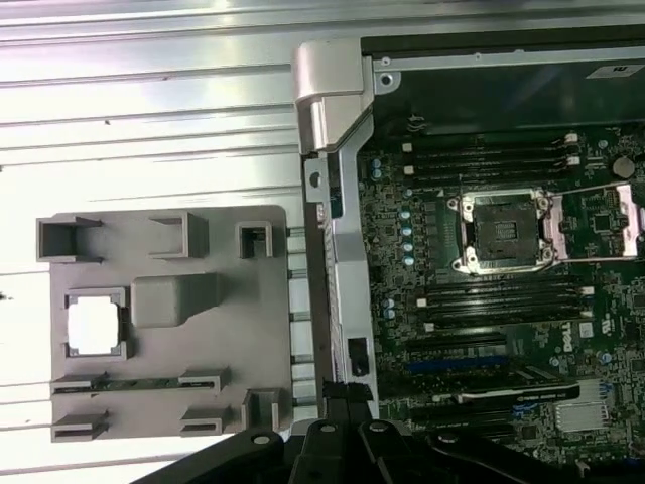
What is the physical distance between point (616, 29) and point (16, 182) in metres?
0.479

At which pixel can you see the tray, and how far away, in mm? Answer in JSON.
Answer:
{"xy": [253, 304], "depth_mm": 368}

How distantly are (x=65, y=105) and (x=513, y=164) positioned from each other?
425 mm

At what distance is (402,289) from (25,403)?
1.193 ft

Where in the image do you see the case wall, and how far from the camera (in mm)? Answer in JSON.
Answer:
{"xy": [333, 101], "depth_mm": 213}

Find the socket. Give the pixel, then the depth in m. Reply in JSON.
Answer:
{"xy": [504, 232], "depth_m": 0.360}

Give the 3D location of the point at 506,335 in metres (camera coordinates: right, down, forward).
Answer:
(0.168, 0.079, 0.359)

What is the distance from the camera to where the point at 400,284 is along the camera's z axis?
1.178ft

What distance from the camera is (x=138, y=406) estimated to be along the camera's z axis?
36.1cm

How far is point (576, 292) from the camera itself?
352 millimetres

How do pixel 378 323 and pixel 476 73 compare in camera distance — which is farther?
pixel 378 323

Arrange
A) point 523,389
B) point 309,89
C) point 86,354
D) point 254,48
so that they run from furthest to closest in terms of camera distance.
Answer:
point 254,48 → point 86,354 → point 523,389 → point 309,89

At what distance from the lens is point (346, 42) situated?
0.691ft

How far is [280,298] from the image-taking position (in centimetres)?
36.9

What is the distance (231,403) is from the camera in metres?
0.364

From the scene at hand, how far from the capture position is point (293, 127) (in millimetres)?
380

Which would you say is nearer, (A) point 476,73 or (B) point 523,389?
(A) point 476,73

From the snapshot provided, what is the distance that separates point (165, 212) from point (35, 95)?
0.171 metres

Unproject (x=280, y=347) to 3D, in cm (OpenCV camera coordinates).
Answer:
(-3.7, 9.1, 36.7)

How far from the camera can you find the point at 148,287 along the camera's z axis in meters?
0.228

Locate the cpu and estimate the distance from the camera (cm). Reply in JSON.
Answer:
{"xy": [94, 325], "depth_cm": 34.9}
